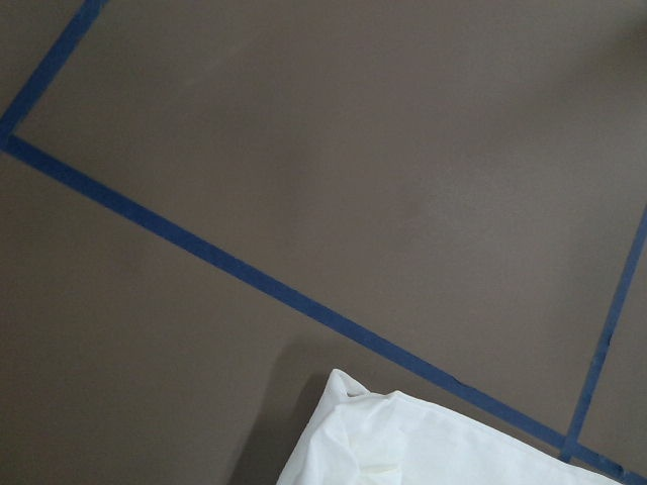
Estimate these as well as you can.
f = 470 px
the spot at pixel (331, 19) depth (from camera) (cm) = 30
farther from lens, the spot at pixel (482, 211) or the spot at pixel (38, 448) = spot at pixel (482, 211)
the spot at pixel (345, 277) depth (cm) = 29
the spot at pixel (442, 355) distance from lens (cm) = 30
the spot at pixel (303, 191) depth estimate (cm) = 29
